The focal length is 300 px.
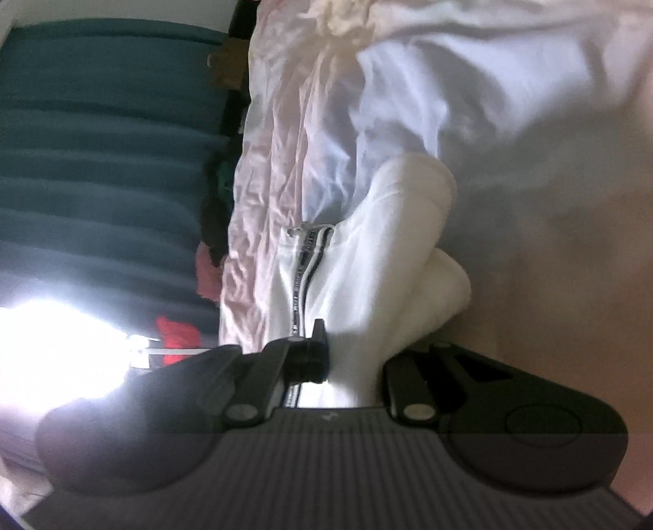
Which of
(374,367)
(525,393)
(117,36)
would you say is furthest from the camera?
(117,36)

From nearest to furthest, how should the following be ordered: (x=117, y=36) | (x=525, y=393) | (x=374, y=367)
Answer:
(x=525, y=393)
(x=374, y=367)
(x=117, y=36)

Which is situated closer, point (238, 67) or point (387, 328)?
point (387, 328)

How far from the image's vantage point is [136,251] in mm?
1293

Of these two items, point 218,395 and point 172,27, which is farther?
point 172,27

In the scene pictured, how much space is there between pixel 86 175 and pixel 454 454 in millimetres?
1703

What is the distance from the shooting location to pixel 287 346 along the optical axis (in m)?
0.09

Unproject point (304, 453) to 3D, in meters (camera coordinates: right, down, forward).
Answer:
(-0.005, 0.035, 0.045)

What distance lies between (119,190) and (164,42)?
834 mm

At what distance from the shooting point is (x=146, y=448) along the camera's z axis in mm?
40

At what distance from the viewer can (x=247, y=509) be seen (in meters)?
0.03

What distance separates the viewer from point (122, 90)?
3.625 feet

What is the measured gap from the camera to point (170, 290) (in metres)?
1.38

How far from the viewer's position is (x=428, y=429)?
52 millimetres

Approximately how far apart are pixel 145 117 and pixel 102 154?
11.42 inches

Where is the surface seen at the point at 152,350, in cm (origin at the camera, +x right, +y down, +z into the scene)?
(-73.3, 39.5, 104.3)

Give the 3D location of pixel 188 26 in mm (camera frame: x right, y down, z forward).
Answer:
(-776, -1244, 1164)

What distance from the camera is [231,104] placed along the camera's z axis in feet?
4.42

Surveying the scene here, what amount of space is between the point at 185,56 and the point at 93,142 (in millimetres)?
654

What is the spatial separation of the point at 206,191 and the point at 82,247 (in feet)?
2.44

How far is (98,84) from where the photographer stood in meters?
1.03

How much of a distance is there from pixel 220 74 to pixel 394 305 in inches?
63.72

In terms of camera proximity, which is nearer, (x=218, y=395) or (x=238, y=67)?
(x=218, y=395)
